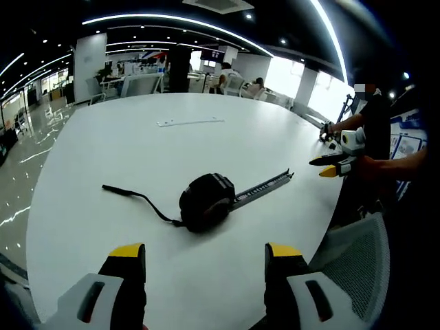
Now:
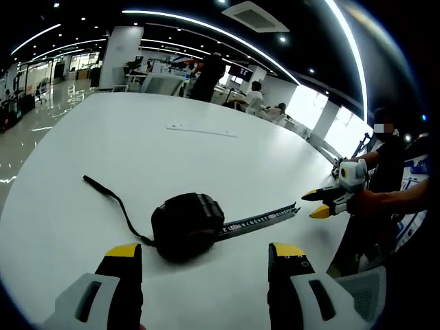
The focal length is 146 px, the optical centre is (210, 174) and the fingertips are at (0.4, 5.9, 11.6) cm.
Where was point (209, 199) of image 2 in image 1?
[220, 176]
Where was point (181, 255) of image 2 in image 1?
[206, 226]
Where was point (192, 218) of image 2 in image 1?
[212, 193]
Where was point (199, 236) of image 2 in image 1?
[219, 206]
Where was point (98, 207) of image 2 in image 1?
[124, 208]
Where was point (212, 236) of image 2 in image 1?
[228, 206]
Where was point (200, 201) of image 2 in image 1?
[215, 178]
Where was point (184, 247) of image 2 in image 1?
[209, 218]
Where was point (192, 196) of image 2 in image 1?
[209, 176]
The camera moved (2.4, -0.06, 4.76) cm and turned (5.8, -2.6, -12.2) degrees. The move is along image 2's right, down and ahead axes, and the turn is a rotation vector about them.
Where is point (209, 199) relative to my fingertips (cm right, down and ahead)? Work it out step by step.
Same point in image 1: (220, 176)
Lens distortion: too large to triangulate
Depth: about 17.1 cm
Right of the camera = (x - centre x) * depth / focal length = (209 - 210) * 17.1 / 146 = -0.1 cm
Down from the camera = (y - centre y) * depth / focal length = (199 - 174) * 17.1 / 146 = 2.9 cm
From the fingertips = (right, down, depth) - fingertips = (-0.1, 2.9, 17.1) - (0.4, 5.9, 11.6) = (-0.5, -3.0, 5.5) cm
Between the fingers? no
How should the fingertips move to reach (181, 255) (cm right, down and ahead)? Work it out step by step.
Same point in image 1: (206, 226)
Lens distortion: too large to triangulate
Depth: about 17.6 cm
Right of the camera: about -3.9 cm
Down from the camera: about 11.1 cm
From the fingertips = (right, down, depth) - fingertips = (-3.9, 11.1, 17.6) - (0.4, 5.9, 11.6) = (-4.3, 5.2, 6.0) cm
Between the fingers? no
